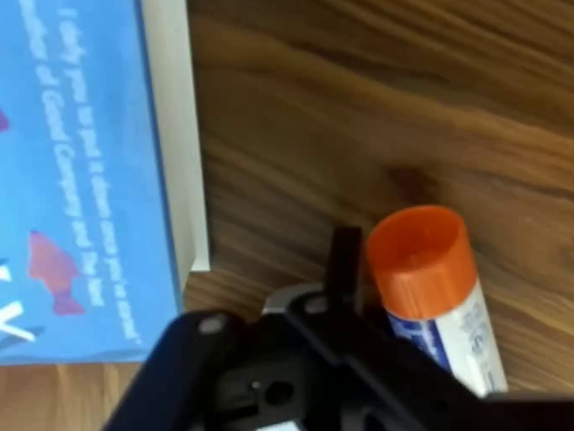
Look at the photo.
In this image, the depth of the glue stick @ (435, 300) is roughly 13.8 cm.
The distance from the glue stick @ (435, 300) to pixel (250, 117) is 6.0 cm.
The Euclidean distance from the tabletop @ (534, 97) to the novel @ (11, 139) measures 10.9 cm.
The straight-line distance between the table @ (519, 53) and pixel (88, 78) is 9.0 cm.
Of pixel (250, 117) and the novel @ (11, 139), the more distant from the viewpoint is pixel (250, 117).
The tabletop @ (534, 97) sits 14.0 cm from the camera.
A straight line from pixel (528, 430) to pixel (513, 46) would be 8.7 cm long.
